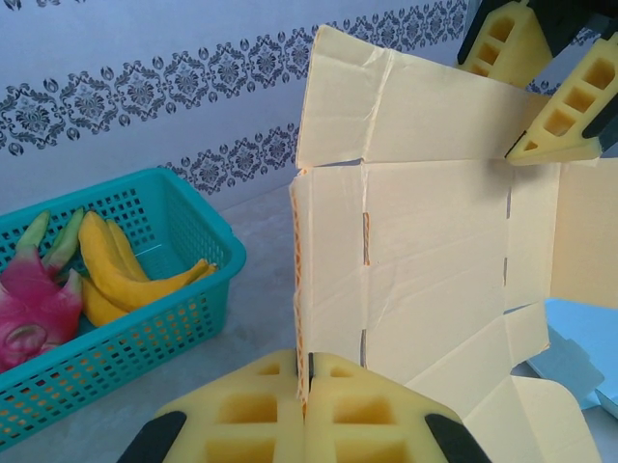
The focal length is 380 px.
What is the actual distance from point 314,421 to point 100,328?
0.280m

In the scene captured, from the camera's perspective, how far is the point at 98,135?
45.6 centimetres

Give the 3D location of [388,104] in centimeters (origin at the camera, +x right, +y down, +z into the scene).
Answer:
(3.0, -4.5, 13.1)

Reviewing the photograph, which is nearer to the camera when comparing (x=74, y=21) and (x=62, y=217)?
(x=74, y=21)

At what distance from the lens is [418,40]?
68.0 cm

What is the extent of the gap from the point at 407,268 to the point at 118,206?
0.436m

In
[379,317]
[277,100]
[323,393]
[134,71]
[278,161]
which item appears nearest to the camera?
[323,393]

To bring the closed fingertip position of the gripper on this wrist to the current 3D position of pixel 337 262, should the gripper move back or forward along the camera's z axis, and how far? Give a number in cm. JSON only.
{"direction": "forward", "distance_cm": 3.3}

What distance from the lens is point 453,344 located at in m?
0.202

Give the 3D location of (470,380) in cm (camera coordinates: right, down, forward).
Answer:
(9.8, 8.5, 21.9)

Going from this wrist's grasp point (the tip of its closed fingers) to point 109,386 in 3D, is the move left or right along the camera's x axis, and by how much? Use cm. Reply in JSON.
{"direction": "left", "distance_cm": 18.1}

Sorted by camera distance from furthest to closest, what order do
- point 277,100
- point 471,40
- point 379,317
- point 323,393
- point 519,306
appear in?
point 277,100, point 519,306, point 471,40, point 379,317, point 323,393

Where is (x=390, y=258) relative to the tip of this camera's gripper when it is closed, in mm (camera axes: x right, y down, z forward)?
(35, -24, 62)

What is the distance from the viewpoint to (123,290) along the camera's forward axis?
375 mm

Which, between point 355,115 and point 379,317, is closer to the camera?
point 355,115

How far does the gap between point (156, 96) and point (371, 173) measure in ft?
1.392

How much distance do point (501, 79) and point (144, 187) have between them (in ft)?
1.439

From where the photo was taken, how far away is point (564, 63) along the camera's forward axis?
645 millimetres

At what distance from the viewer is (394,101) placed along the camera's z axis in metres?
0.133

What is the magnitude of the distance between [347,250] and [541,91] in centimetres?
75.1

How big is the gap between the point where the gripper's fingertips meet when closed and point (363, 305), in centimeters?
5.7

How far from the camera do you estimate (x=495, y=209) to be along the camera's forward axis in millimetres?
212

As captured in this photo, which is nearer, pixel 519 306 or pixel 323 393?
pixel 323 393

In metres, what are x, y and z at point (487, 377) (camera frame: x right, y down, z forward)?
(0.114, 0.088, 0.232)

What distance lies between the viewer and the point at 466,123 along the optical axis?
0.560ft

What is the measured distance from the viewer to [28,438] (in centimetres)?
33.2

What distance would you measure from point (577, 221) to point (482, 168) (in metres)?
0.111
